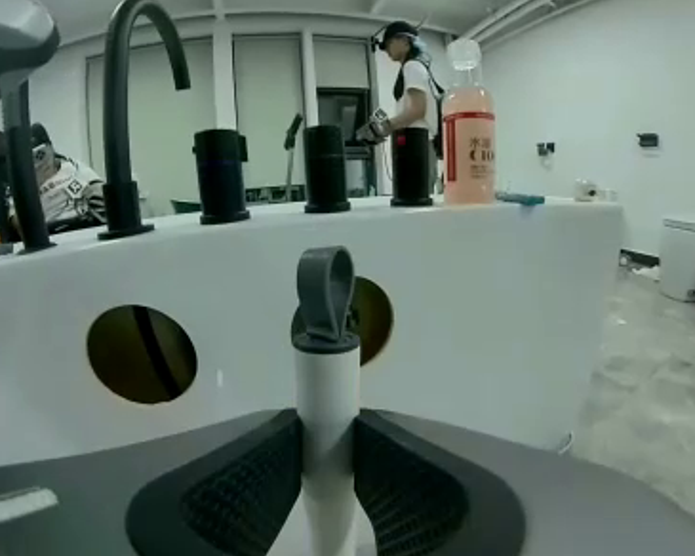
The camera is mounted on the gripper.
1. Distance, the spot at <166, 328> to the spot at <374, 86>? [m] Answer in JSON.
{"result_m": 3.50}
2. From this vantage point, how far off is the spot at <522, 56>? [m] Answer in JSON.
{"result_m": 2.32}
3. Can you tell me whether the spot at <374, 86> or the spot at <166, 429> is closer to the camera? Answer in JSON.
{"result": "spot at <166, 429>"}
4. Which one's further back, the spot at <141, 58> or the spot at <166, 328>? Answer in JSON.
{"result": "spot at <141, 58>"}
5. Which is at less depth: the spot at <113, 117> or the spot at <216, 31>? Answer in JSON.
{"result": "spot at <113, 117>"}
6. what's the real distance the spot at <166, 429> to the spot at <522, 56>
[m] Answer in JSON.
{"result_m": 3.85}
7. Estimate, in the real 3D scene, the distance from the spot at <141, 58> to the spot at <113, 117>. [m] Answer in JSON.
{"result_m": 3.43}
